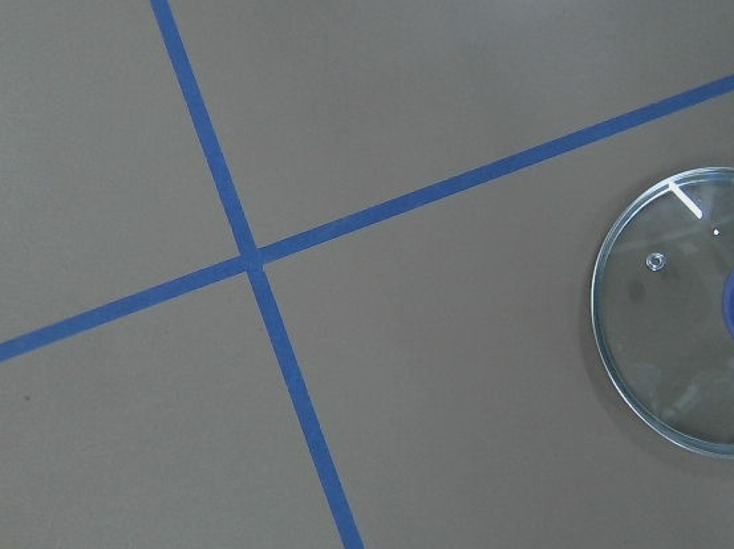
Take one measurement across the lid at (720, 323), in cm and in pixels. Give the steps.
True size ≈ 17.3 cm
Edge pixels: (720, 169), (720, 455)
Size in pixels = 455 − 169 = 286 px
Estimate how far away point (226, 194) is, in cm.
36.2
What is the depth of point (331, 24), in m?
0.382
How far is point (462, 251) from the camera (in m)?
0.369
